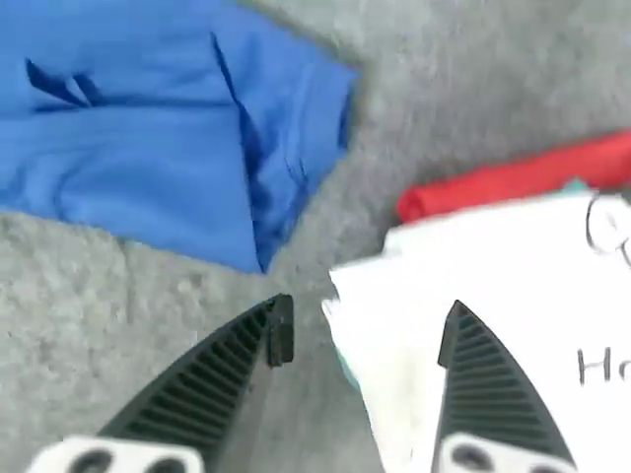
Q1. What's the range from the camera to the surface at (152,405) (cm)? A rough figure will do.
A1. around 8 cm

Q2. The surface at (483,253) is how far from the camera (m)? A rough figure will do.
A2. around 0.19 m

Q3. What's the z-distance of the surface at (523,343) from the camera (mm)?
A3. around 200 mm

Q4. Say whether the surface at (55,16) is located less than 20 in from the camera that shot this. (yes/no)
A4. yes

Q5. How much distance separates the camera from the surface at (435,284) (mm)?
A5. around 187 mm

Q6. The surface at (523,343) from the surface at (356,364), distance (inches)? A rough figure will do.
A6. around 3 in

